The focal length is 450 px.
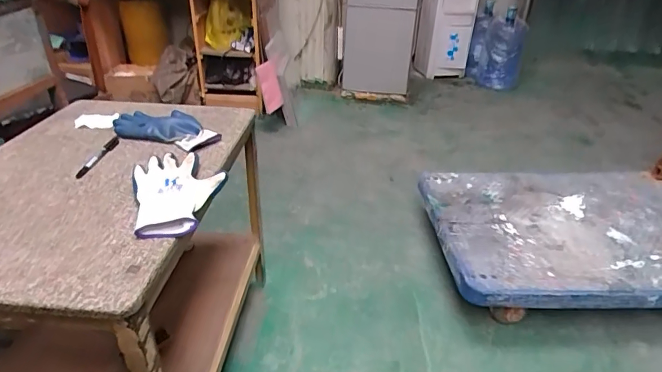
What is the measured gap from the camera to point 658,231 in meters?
1.276

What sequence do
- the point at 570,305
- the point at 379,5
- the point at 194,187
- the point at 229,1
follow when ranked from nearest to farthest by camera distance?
the point at 194,187 → the point at 570,305 → the point at 229,1 → the point at 379,5

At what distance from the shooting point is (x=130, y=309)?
0.495m

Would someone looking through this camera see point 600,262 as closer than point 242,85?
Yes

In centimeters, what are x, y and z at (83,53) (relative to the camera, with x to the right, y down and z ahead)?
(-114.8, -61.5, 207.7)

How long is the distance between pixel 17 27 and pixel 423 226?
1.173m

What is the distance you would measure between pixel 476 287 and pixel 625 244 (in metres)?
0.493

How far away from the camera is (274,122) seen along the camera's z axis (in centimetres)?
218.0

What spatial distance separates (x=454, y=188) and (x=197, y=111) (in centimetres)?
85.1

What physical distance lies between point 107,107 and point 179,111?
0.157m

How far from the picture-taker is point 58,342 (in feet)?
2.614

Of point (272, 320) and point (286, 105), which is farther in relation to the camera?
point (286, 105)

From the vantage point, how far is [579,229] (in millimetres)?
1292

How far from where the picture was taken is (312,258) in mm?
1367

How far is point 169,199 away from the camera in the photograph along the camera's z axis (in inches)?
26.63

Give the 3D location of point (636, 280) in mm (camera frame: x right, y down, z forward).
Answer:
(750, 232, 1099)

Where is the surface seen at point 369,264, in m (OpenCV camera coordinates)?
(0.115, 0.232, 1.330)

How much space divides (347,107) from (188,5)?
3.061ft

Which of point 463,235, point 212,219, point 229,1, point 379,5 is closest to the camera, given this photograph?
point 463,235

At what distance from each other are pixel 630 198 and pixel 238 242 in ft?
3.940

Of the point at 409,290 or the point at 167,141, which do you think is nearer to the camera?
the point at 167,141

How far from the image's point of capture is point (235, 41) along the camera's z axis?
2134 millimetres

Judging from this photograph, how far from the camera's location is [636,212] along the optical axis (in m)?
1.348
